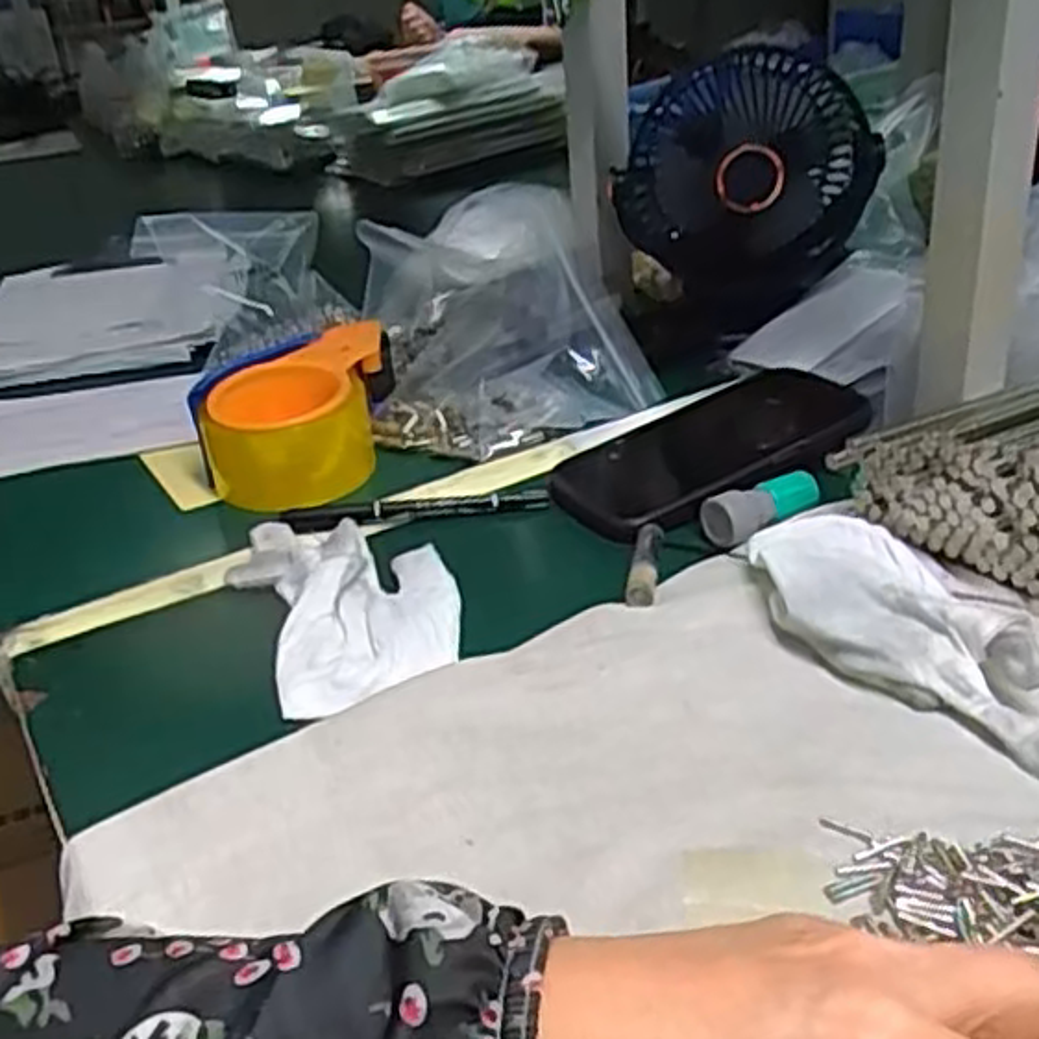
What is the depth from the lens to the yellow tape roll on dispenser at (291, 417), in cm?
65.3
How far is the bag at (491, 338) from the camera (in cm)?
70.4
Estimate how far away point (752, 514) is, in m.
0.525
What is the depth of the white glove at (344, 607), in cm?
49.7
